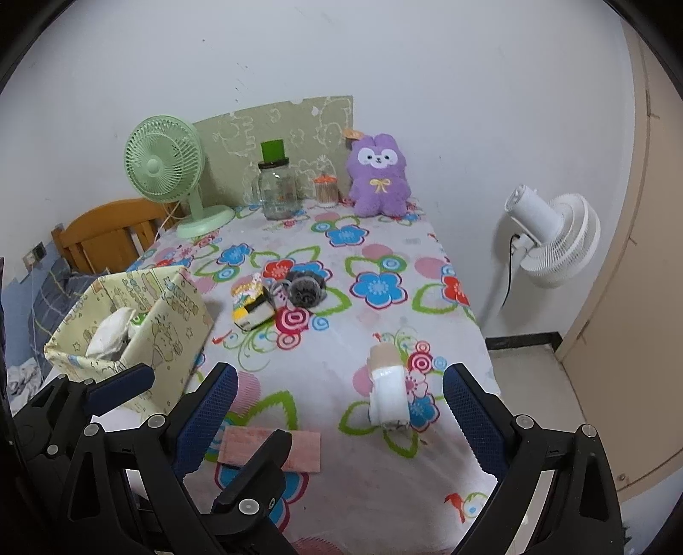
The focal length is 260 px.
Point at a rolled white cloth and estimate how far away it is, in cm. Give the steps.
Pixel: (388, 393)
Opposite edges: (371, 386), (406, 384)
Span in the image = √((406 - 371)² + (386 - 384)²) = 35 px
Real span ≈ 3.3 cm
Distance from the camera = focal length × real span / span in the image = 260 × 3.3 / 35 = 24.5 cm
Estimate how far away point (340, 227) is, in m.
0.532
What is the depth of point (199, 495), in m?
0.157
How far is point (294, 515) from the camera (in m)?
0.152
